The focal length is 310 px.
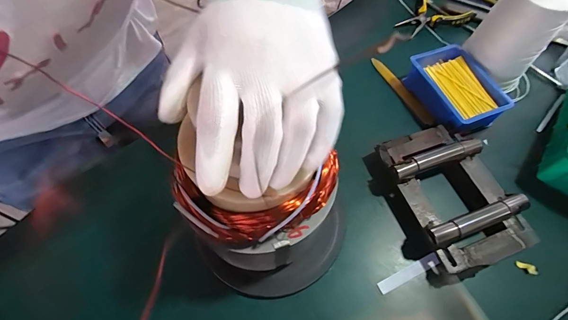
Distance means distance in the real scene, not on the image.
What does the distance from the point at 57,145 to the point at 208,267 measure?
0.286m

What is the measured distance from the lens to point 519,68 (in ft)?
1.652

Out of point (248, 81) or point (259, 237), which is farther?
point (259, 237)

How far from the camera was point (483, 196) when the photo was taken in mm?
420

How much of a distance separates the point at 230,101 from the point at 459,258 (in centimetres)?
35.2

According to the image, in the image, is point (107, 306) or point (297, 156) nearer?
point (297, 156)

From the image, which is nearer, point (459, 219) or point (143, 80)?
point (459, 219)

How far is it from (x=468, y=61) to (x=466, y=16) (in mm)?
176

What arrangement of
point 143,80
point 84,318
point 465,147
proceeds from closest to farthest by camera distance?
point 84,318, point 465,147, point 143,80

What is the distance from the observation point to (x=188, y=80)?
0.207 metres

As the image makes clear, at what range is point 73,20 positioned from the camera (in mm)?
219

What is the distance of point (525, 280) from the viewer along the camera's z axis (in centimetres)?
39.2

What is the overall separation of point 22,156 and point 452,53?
0.665 m

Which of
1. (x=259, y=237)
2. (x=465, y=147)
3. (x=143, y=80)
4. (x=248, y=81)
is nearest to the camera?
(x=248, y=81)

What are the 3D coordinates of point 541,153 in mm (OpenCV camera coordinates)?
(398, -11, 477)

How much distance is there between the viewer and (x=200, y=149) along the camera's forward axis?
0.172 metres

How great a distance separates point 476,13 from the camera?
2.043 ft

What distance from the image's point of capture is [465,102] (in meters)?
0.477

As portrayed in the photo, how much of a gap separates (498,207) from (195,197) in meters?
0.373

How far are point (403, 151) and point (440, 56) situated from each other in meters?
0.202

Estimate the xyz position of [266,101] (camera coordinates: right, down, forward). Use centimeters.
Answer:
(-1.0, -3.2, 17.0)

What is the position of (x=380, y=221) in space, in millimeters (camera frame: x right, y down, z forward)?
(135, 87, 434)

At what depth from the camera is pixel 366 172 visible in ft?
1.533
